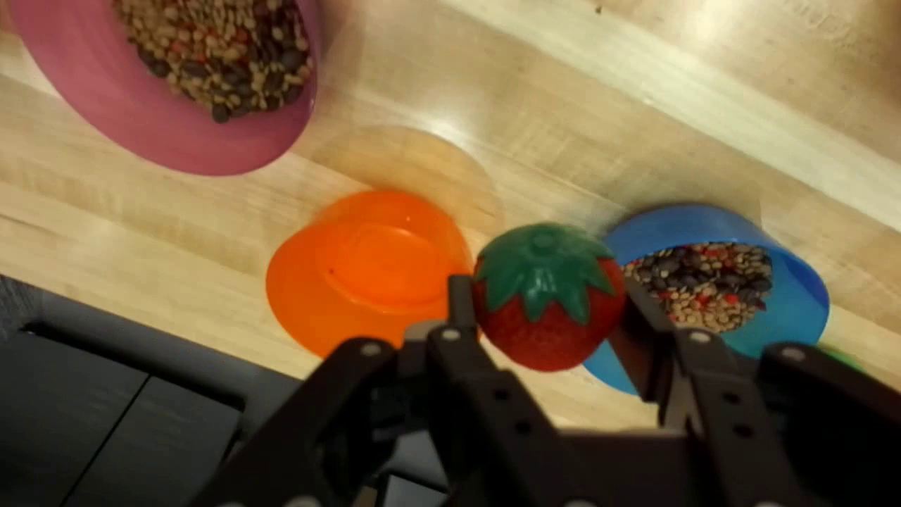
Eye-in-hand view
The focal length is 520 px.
Jaw opening for the toy strawberry? 4.3 centimetres.
Estimate how far from the lens the worktop is. 24.6 centimetres.
Work out how far the orange bowl is from the camera's viewpoint. 32.1 centimetres.
